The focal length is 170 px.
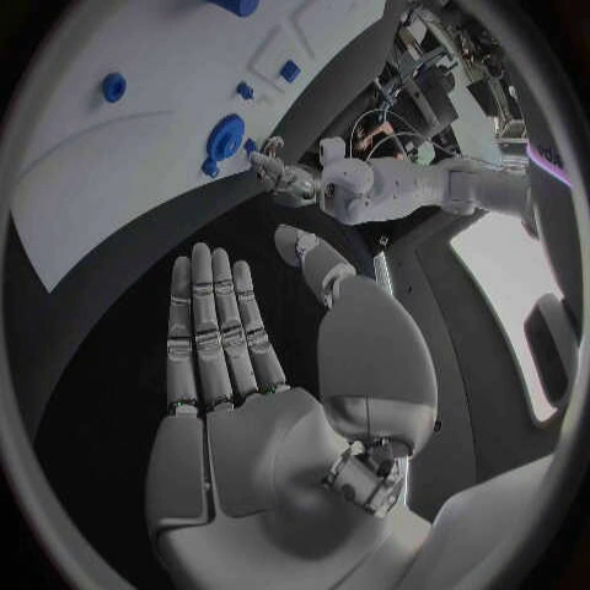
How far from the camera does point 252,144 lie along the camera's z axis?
24.2cm
